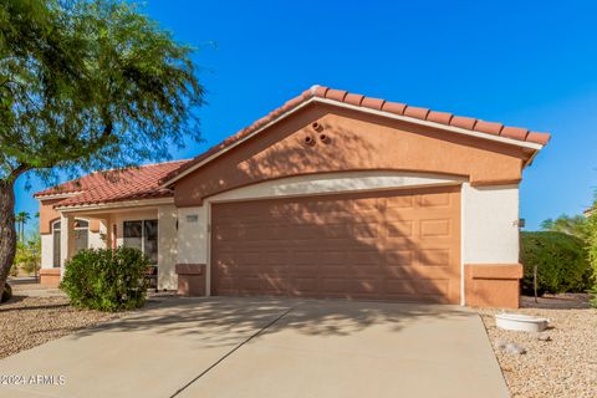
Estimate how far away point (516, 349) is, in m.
5.11
